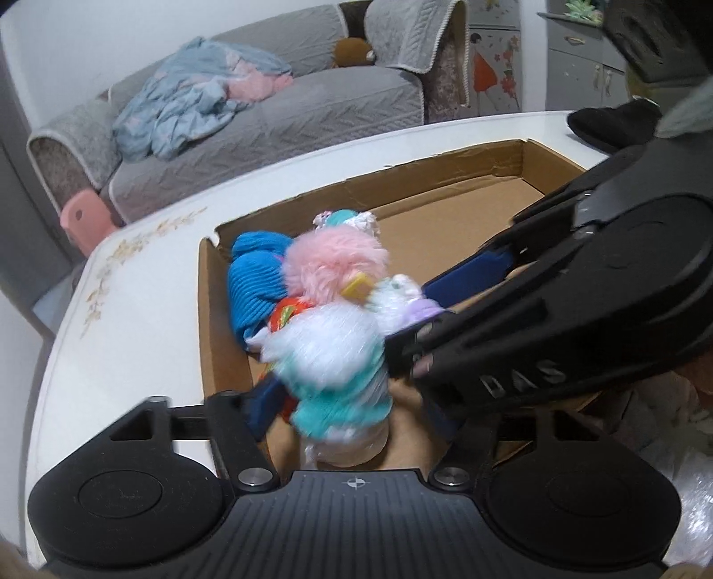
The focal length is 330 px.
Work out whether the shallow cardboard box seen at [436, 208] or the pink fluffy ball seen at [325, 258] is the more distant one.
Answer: shallow cardboard box
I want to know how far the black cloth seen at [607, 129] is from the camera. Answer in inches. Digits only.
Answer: 12.8
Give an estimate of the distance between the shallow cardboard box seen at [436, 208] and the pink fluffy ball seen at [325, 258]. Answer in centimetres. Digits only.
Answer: 14.8
